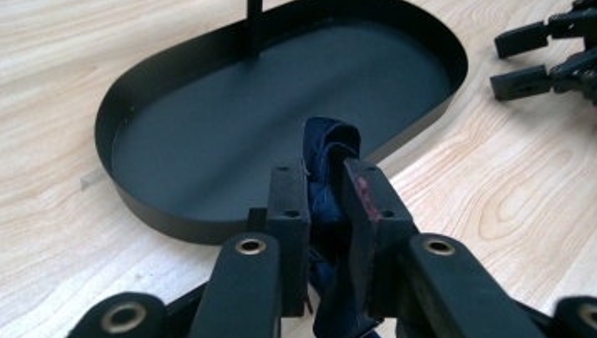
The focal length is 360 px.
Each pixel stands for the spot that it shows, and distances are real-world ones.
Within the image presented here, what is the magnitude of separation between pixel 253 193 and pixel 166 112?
9.2 cm

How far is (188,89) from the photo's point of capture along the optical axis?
0.903ft

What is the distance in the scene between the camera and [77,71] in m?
0.28

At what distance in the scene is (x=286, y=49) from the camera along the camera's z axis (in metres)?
0.32

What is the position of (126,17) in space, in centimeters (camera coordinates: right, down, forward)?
(-15.7, -13.8, 32.5)

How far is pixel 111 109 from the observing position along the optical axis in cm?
23.2

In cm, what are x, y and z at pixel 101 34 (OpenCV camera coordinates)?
(-17.0, -11.6, 30.7)

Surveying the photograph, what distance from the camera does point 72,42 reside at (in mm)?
296

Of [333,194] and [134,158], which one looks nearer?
[333,194]

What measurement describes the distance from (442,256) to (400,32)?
32.7cm

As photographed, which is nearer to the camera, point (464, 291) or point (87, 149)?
point (464, 291)

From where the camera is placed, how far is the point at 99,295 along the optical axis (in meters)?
0.18

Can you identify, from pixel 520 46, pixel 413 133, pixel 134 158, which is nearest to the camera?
pixel 134 158

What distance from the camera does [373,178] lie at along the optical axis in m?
0.10

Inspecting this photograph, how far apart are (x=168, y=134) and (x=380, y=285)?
0.21 meters

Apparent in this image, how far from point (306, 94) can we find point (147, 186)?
138mm

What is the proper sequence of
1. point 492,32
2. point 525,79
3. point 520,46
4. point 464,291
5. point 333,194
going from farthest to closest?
point 492,32 > point 520,46 > point 525,79 > point 333,194 > point 464,291

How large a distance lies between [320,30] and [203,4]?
0.12m

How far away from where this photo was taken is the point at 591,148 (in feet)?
0.96

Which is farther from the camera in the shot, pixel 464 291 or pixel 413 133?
pixel 413 133

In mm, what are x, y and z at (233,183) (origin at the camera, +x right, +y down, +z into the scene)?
(-42, 9, 232)

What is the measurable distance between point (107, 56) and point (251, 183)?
0.564ft

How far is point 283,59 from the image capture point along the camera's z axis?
0.31m
